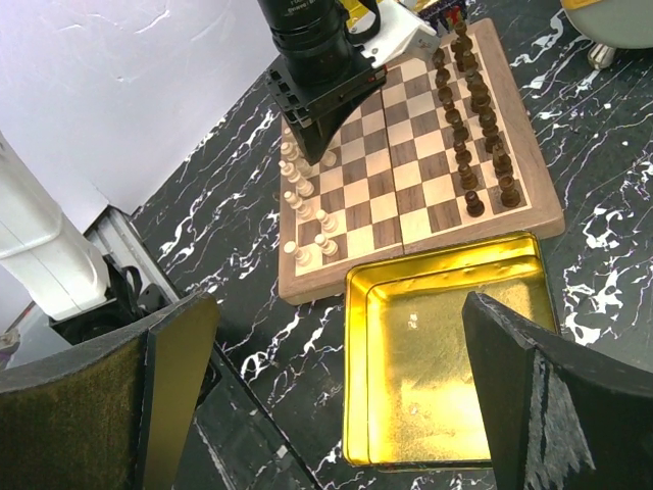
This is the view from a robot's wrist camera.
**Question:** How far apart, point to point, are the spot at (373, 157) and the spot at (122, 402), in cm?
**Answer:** 43.0 centimeters

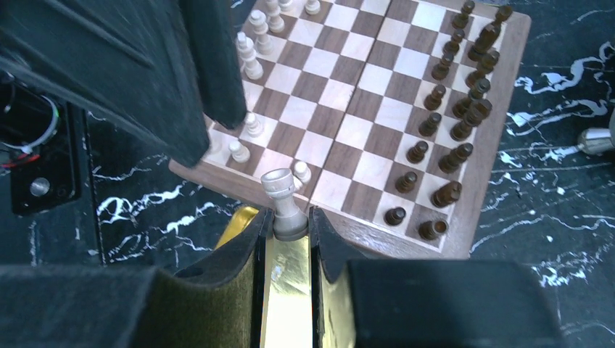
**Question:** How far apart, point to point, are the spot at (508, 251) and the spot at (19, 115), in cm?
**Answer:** 48.9 centimeters

